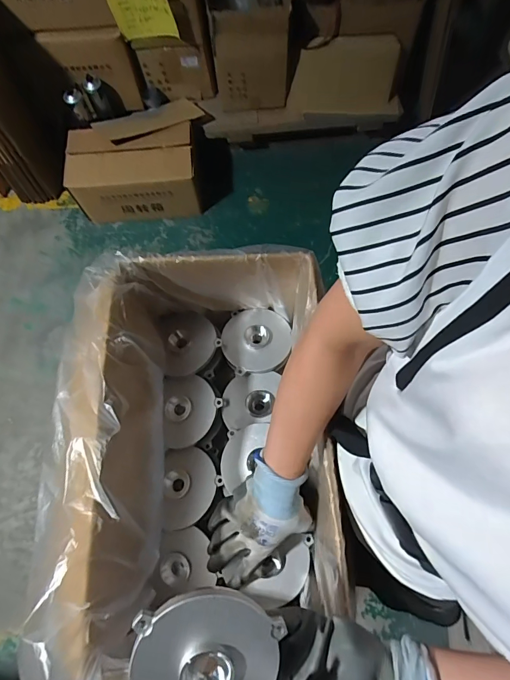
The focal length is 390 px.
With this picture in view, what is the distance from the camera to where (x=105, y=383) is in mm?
421

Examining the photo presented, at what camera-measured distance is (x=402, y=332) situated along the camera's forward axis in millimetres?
246

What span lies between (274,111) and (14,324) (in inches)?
49.52

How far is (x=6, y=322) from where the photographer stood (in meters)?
1.411

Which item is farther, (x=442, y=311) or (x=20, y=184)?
(x=20, y=184)

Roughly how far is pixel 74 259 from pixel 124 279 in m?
1.140

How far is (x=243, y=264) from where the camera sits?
0.504 m

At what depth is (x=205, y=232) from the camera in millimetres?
1527

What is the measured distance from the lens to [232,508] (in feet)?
1.555

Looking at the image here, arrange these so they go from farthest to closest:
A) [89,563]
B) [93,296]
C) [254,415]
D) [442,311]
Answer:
1. [254,415]
2. [93,296]
3. [89,563]
4. [442,311]

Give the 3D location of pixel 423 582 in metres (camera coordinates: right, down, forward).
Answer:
(0.163, 0.235, 0.375)

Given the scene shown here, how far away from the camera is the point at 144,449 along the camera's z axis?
443 mm

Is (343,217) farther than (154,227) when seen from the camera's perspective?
No

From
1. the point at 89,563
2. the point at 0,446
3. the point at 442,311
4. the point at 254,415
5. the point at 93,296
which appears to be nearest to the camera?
the point at 442,311

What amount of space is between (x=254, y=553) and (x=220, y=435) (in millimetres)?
181

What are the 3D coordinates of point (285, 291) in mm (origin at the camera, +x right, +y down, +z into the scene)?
(44, -70, 558)

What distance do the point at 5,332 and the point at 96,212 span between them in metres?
0.553

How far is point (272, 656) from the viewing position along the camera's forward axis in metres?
0.309

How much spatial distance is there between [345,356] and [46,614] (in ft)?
1.145

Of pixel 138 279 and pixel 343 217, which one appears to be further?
pixel 138 279

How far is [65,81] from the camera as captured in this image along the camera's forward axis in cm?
142.2

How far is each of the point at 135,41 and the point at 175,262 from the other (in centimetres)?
128.9

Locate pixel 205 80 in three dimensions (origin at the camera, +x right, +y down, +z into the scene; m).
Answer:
(-0.187, -0.984, 1.468)
